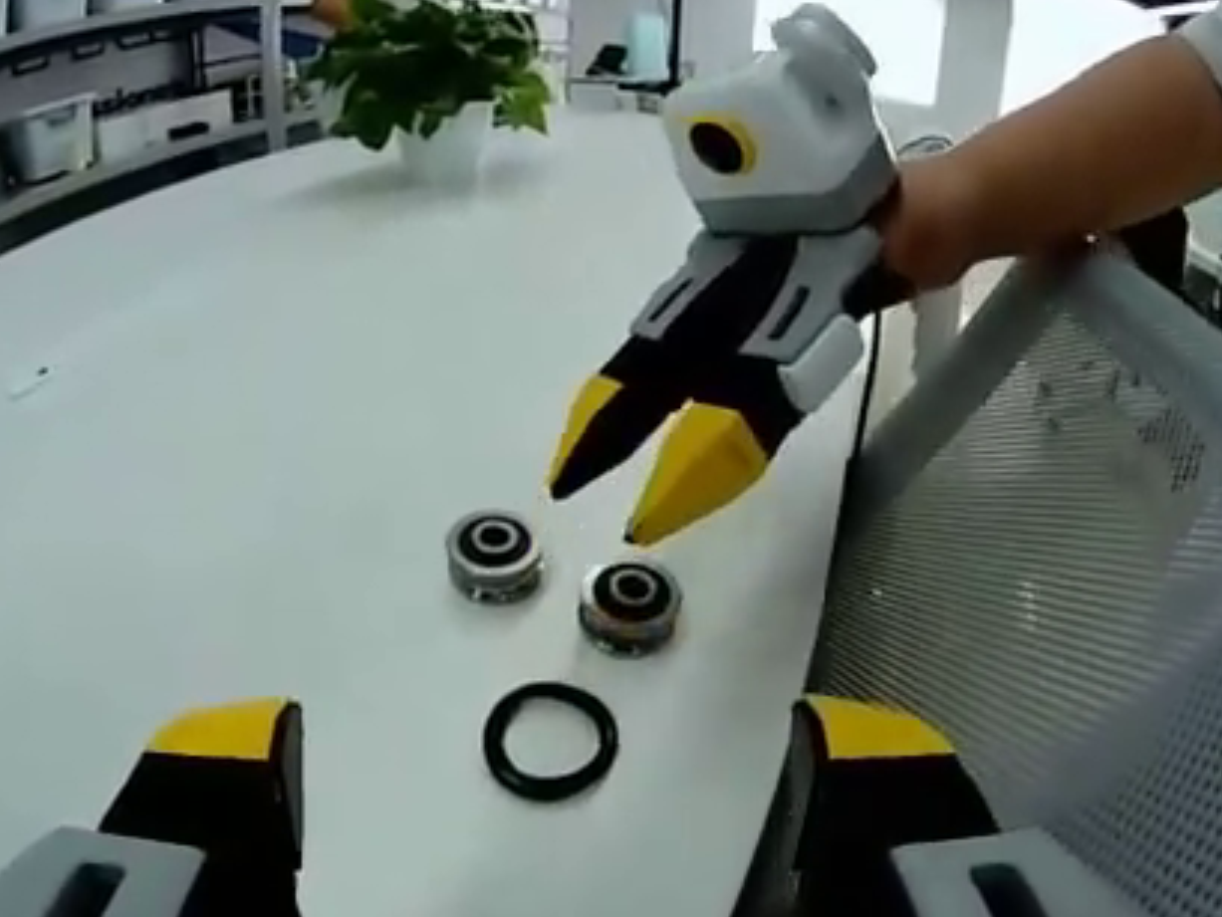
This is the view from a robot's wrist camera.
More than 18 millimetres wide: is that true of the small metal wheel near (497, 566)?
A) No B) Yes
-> B) Yes
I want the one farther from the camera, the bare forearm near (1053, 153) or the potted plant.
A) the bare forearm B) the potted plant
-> B) the potted plant
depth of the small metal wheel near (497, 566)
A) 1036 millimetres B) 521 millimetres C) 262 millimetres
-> C) 262 millimetres
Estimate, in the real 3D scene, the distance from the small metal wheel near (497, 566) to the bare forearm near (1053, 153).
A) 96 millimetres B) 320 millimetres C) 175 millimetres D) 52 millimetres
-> B) 320 millimetres
